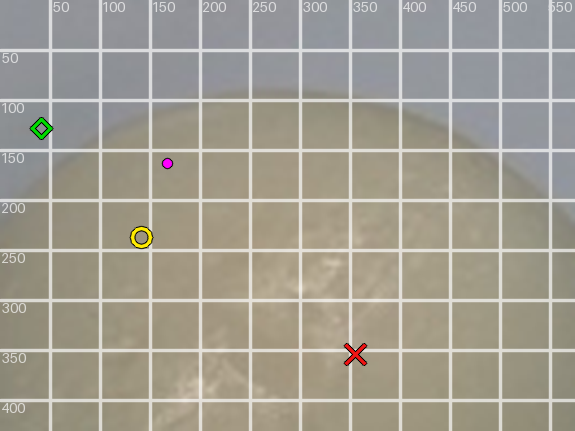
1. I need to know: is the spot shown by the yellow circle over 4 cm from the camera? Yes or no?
yes
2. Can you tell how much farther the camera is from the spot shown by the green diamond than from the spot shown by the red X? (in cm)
16.5 cm
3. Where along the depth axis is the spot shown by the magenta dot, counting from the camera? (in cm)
8.1 cm
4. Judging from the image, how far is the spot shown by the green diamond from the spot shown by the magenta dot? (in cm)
16.5 cm
